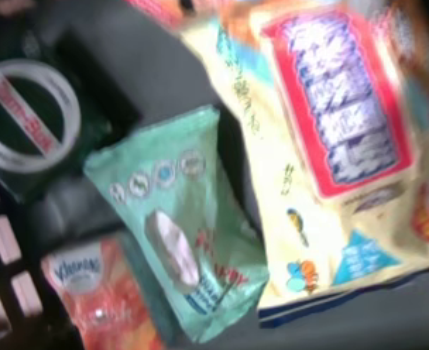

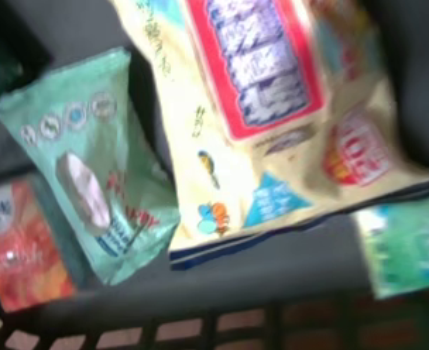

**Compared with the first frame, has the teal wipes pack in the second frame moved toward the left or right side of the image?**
Left

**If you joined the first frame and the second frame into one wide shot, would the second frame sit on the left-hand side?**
No

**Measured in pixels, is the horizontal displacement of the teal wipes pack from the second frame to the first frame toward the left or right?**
Right

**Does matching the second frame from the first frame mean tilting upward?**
No

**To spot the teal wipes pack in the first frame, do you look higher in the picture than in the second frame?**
No

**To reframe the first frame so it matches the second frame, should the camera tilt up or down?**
Down

